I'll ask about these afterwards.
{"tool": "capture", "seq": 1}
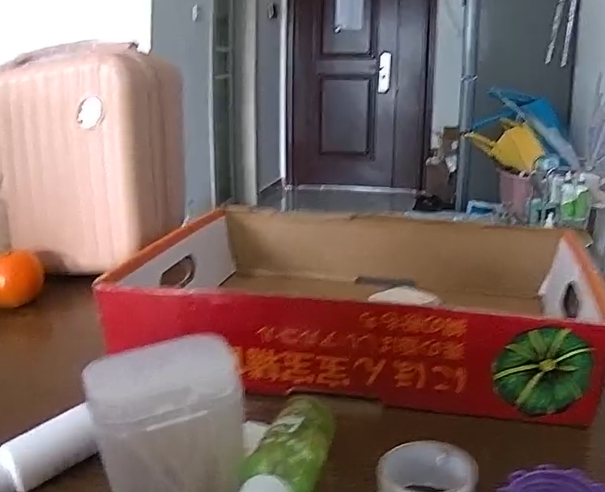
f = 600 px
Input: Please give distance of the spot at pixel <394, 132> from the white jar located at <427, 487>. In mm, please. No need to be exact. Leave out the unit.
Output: 4602
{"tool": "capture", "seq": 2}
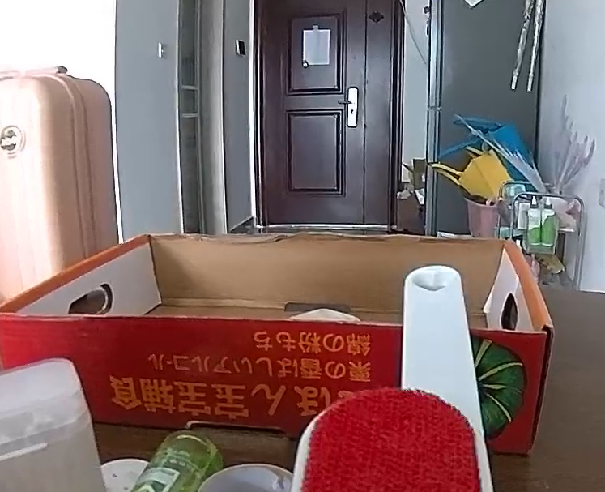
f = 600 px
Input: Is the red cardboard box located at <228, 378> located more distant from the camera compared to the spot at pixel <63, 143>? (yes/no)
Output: No.
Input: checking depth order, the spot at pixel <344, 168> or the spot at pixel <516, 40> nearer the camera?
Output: spot at pixel <516, 40>
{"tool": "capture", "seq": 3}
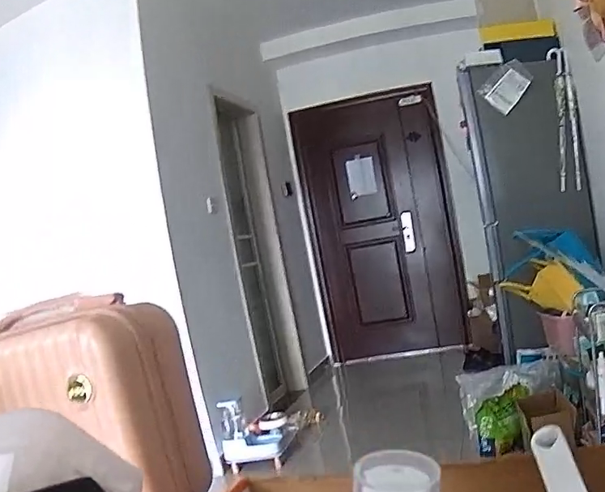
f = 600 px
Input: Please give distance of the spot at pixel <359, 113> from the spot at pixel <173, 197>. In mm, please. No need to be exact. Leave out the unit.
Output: 2232
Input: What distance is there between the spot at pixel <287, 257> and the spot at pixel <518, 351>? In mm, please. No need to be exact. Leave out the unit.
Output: 1941
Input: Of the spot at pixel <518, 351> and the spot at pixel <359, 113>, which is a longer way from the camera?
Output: spot at pixel <359, 113>
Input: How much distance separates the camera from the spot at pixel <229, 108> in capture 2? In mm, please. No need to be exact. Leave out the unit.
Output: 4258
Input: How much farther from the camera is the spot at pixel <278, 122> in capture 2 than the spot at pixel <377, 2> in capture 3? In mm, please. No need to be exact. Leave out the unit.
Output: 661
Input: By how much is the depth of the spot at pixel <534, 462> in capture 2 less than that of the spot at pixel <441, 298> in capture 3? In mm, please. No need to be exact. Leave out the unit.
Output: 4327
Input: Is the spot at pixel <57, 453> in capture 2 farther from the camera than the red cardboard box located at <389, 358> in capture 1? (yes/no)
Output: No.
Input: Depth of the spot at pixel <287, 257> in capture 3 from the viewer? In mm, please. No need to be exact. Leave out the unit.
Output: 4306
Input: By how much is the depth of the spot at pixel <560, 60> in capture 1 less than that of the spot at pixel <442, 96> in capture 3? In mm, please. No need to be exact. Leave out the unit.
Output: 1799
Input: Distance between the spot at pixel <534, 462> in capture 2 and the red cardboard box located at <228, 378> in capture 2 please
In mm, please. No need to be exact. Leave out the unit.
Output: 164
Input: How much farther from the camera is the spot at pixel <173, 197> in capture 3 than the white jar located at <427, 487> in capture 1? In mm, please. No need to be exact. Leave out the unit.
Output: 2665
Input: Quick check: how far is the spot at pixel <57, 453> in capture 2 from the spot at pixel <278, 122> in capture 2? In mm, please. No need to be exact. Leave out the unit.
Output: 4717
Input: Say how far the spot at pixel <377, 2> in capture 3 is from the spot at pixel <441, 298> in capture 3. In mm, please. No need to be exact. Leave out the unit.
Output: 2320
